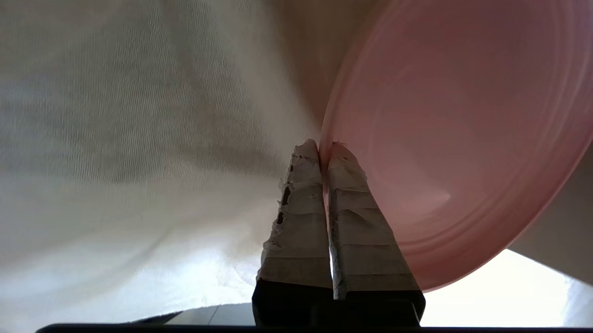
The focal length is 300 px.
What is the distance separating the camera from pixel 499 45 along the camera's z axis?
17.2 cm

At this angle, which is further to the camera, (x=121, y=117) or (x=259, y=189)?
(x=259, y=189)

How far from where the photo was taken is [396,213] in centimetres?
19.6

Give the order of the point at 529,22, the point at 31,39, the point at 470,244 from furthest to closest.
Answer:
the point at 470,244 > the point at 529,22 > the point at 31,39

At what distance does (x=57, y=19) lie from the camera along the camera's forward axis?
11.3 cm

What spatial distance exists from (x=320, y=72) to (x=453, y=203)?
135 mm

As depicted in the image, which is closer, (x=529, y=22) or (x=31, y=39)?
(x=31, y=39)

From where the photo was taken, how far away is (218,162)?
16.9cm

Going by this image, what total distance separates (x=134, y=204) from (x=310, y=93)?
0.374ft

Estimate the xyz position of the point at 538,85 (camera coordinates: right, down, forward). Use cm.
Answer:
(15.7, -5.5, 19.3)

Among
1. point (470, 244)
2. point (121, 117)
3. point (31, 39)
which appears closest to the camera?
point (31, 39)

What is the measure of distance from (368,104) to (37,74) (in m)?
0.144

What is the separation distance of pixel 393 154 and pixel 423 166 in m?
0.028

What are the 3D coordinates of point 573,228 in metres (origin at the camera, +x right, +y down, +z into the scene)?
(0.207, 0.044, 0.224)

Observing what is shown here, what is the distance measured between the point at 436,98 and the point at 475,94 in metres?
0.032

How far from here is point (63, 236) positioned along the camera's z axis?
0.540 ft

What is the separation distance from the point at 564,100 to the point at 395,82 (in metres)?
0.130

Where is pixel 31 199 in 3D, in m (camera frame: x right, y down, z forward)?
(-0.126, 0.014, 0.139)

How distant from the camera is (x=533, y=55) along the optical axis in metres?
0.182

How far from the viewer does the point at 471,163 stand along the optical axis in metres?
0.205

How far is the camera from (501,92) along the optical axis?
0.191 m

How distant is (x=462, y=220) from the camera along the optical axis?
8.43 inches
